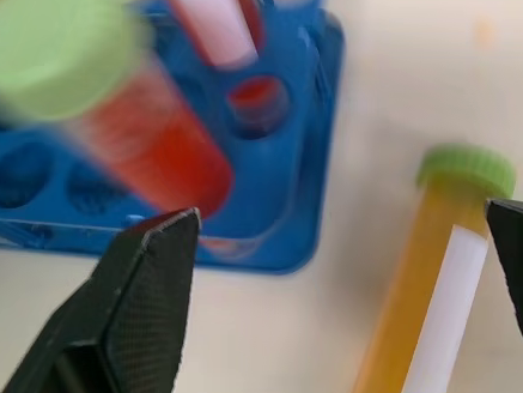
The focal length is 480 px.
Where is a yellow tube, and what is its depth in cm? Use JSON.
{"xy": [460, 176], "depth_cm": 16.6}
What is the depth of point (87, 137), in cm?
10.9
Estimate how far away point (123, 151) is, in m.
0.118
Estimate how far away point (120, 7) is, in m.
0.099
